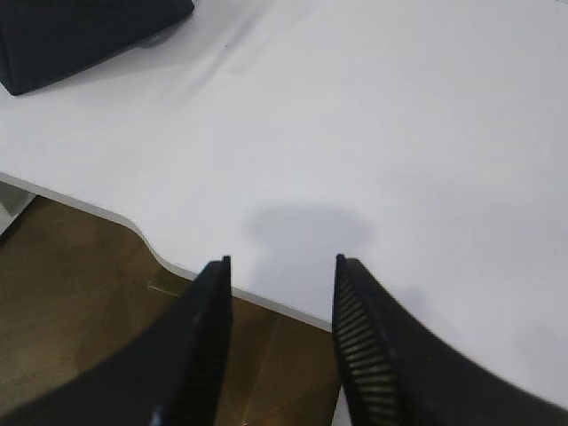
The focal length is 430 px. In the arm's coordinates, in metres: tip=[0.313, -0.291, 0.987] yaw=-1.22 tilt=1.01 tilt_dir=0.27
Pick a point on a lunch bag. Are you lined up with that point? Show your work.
Lunch bag: pixel (80, 31)
Going straight down, the gripper lands at: (237, 401)
Error right in the image ≈ -0.168 m
Error up in the image ≈ 0.329 m
Image right, in the arm's axes = (cos(yaw), sin(yaw)) = (cos(-1.22), sin(-1.22)) = (0.344, -0.939)
Image up, in the arm's axes = (-sin(yaw), cos(yaw)) = (0.939, 0.344)
Move = error right × image right + error up × image up = -0.168 × (0.344, -0.939) + 0.329 × (0.939, 0.344) = (0.251, 0.271) m
New position = tip + move = (0.313, -0.291) + (0.251, 0.271) = (0.564, -0.020) m
Distance to move = √(0.251² + 0.271²) = 0.369 m
Lined up (within 0.02 m)? 0.369 ≥ 0.02, so no
